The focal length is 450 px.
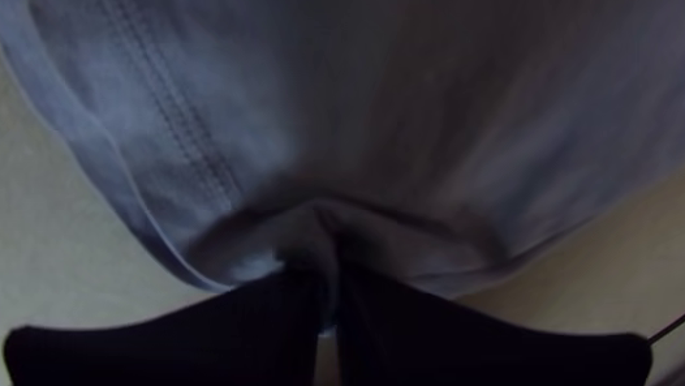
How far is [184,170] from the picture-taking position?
8.9 cm

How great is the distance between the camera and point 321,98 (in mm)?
85

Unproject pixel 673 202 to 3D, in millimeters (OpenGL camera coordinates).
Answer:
(123, -7, -134)

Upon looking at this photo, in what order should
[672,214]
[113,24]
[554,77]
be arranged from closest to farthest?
[113,24] → [554,77] → [672,214]

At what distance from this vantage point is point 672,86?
97mm

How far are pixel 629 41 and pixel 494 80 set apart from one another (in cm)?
3.9

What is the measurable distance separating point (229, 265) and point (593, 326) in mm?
165

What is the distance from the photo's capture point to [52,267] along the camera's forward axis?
10.4 centimetres

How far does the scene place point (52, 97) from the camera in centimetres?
7.4

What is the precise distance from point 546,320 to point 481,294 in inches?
1.80

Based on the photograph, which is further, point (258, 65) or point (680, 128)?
point (680, 128)

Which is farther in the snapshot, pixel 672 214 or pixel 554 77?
pixel 672 214

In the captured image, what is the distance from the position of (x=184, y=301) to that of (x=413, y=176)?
2.78 inches

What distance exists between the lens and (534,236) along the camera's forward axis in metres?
0.12

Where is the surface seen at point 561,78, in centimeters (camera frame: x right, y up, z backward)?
(5.0, 2.5, -9.0)

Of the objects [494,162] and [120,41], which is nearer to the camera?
[120,41]

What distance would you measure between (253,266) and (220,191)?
0.066 ft

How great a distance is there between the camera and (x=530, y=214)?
0.12 m

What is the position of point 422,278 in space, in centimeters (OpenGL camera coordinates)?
(2.1, -2.3, -11.8)

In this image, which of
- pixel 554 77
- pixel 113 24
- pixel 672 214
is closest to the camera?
pixel 113 24

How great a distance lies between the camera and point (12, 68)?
0.07 m

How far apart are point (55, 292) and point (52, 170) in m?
0.05

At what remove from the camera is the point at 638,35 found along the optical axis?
0.09 meters
